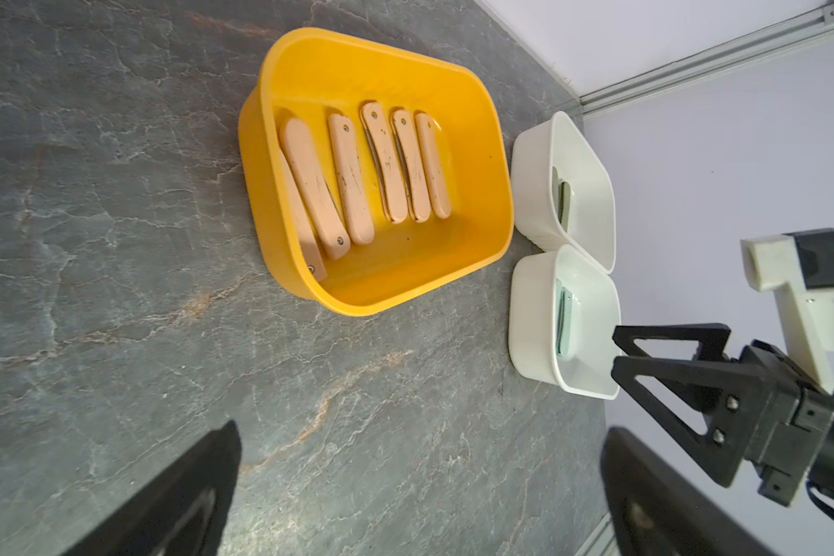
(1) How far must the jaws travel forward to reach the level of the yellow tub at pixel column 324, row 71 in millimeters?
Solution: 225mm
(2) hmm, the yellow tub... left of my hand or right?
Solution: left
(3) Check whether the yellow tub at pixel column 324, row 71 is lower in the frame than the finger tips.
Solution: no
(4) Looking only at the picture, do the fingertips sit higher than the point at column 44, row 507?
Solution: yes
